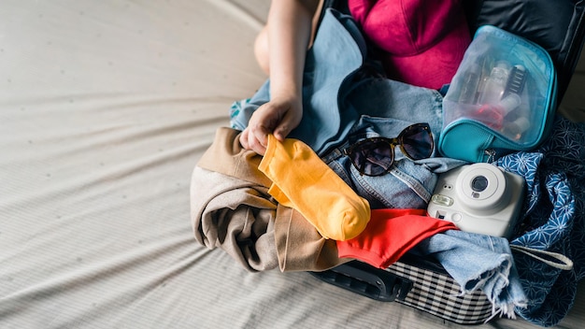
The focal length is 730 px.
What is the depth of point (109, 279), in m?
1.154
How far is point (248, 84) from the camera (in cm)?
142.9
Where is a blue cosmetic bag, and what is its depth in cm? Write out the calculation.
Position in the image: (498, 98)
Edges: (466, 160), (528, 40)
Span in pixels = √((528 − 466)² + (160 − 40)²) = 135 px
Physical span ≈ 19.3 cm
Distance from the camera = focal length × physical span / span in pixels = 730 × 19.3 / 135 = 104.4 cm
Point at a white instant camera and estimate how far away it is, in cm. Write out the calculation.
Position in the image: (478, 199)
Edges: (433, 195), (521, 203)
Span in pixels = √((521 − 433)² + (203 − 195)²) = 88 px
Physical span ≈ 11.9 cm
Distance from the camera = focal length × physical span / span in pixels = 730 × 11.9 / 88 = 98.7 cm
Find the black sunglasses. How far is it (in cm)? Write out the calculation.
Position in the image: (384, 150)
Edges: (351, 162), (432, 136)
Span in pixels = √((432 − 351)² + (162 − 136)²) = 85 px
Physical span ≈ 12.1 cm
Distance from the camera = focal length × physical span / span in pixels = 730 × 12.1 / 85 = 103.9 cm
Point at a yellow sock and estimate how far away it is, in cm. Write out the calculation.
Position in the image: (313, 190)
Edges: (266, 148), (361, 232)
Span in pixels = √((361 − 266)² + (232 − 148)²) = 127 px
Physical span ≈ 17.5 cm
Distance from the camera = focal length × physical span / span in pixels = 730 × 17.5 / 127 = 100.6 cm
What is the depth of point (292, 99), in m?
1.101
